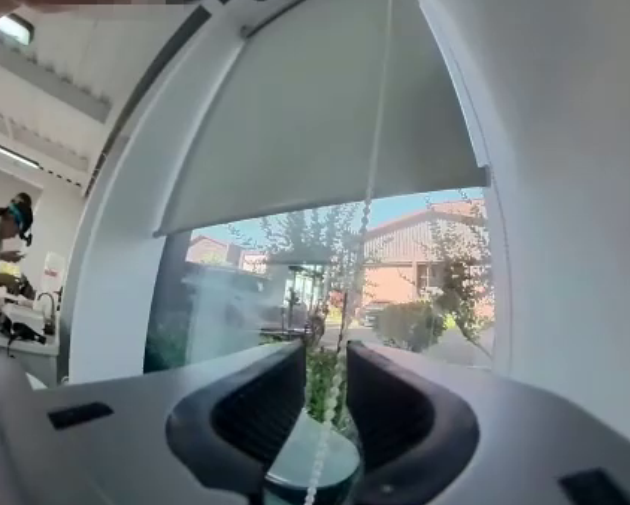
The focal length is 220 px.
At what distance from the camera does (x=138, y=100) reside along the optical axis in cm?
132.6

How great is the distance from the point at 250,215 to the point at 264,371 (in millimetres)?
322

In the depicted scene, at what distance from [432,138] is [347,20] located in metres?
0.47

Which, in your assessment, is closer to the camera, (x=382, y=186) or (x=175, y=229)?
(x=382, y=186)

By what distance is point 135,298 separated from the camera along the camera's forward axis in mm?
526

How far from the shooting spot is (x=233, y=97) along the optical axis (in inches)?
22.32

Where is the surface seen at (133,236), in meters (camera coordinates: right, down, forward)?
(-0.492, -0.032, 0.529)

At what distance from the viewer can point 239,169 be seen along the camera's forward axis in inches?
16.69

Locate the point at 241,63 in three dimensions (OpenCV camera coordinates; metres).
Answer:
(-0.289, -0.692, 0.659)

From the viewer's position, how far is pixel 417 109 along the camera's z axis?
0.25 m

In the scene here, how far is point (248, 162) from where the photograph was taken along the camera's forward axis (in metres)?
0.41

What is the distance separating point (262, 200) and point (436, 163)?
0.869 feet

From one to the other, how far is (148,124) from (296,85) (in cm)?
48.0

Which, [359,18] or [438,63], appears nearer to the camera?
[438,63]

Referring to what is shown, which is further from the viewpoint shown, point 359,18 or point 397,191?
point 359,18

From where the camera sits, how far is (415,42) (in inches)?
10.56

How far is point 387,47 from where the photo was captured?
30.1cm

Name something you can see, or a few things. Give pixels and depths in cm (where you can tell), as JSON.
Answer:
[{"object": "bead chain", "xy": [375, 150]}, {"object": "pale roller blind", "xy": [314, 127], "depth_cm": 33.9}, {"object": "white wall", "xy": [629, 190]}]
